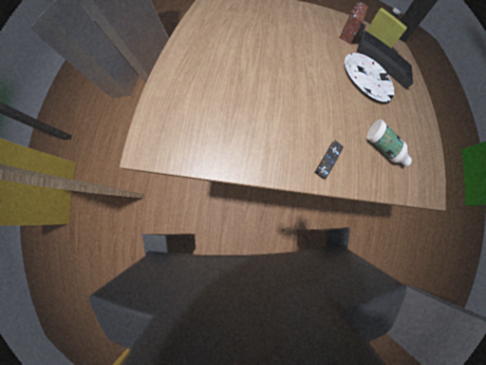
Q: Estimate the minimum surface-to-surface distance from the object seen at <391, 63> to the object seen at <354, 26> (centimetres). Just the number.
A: 2.6
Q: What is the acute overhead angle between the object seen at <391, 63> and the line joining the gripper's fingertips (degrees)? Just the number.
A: 32
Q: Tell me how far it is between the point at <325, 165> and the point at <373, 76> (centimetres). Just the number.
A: 40.1
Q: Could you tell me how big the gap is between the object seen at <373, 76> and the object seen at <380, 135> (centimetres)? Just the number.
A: 8.7
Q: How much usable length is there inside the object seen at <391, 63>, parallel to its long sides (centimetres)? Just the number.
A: 22.9
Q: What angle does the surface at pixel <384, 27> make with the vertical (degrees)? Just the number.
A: 0
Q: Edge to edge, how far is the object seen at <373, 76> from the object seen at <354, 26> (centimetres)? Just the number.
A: 7.2
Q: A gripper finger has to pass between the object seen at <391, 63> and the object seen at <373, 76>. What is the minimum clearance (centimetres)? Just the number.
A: 1.5
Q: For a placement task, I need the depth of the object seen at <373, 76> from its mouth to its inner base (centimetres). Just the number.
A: 1.5
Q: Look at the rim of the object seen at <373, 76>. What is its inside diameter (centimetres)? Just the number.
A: 18.7
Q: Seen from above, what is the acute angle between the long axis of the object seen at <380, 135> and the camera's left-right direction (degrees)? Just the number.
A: 34
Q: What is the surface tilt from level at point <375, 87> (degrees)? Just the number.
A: 1
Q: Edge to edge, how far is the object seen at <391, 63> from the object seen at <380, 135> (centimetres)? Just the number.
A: 28.9
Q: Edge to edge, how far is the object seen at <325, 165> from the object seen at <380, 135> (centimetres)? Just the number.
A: 8.6
